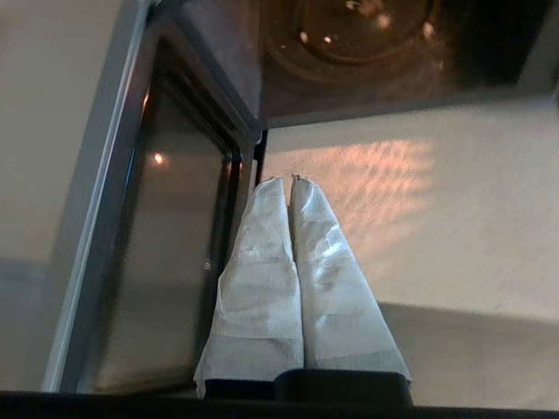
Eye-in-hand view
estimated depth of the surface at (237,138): 0.523 m.
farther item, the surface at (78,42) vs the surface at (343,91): The surface at (78,42).
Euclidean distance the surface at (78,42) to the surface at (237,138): 0.516 m.
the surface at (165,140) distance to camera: 0.384 m.
